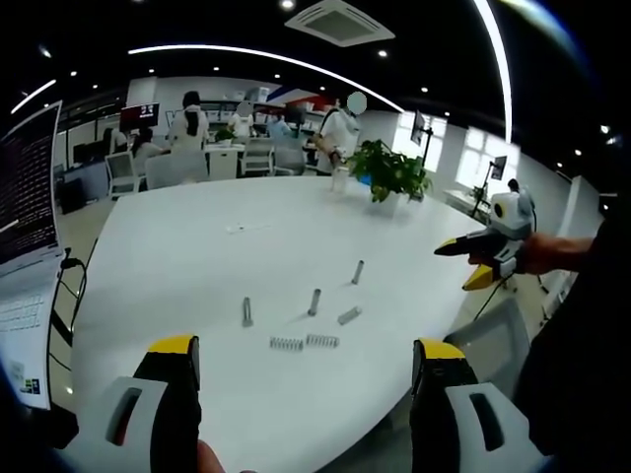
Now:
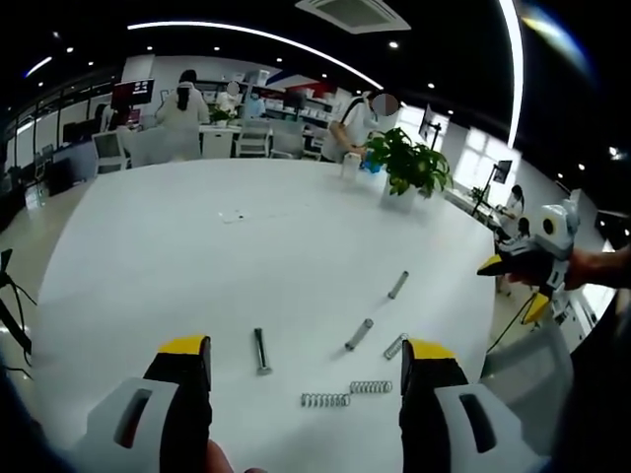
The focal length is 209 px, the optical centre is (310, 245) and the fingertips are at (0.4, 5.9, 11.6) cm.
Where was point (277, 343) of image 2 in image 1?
[263, 315]
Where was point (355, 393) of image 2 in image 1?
[310, 343]
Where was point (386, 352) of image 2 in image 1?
[340, 318]
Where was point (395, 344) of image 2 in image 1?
[349, 313]
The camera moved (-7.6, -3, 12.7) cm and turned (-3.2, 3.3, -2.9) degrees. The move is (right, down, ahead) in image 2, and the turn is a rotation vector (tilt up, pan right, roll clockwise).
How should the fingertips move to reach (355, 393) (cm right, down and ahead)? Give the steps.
Same point in image 1: (310, 343)
Lens distortion: too large to triangulate
Estimated depth ~ 19.4 cm
Right of the camera ~ 5.2 cm
Down from the camera ~ 17.1 cm
Offset = (right, down, depth) - fingertips = (5.2, 17.1, 19.4) - (0.4, 5.9, 11.6) = (4.8, 11.2, 7.8) cm
Would closing now pinch that exact spot? no
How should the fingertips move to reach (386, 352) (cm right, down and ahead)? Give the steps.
Same point in image 1: (340, 318)
Lens distortion: too large to triangulate
Estimated depth ~ 24.5 cm
Right of the camera ~ 10.4 cm
Down from the camera ~ 14.5 cm
Offset = (right, down, depth) - fingertips = (10.4, 14.5, 24.5) - (0.4, 5.9, 11.6) = (10.0, 8.6, 12.9) cm
Would closing now pinch that exact spot? no
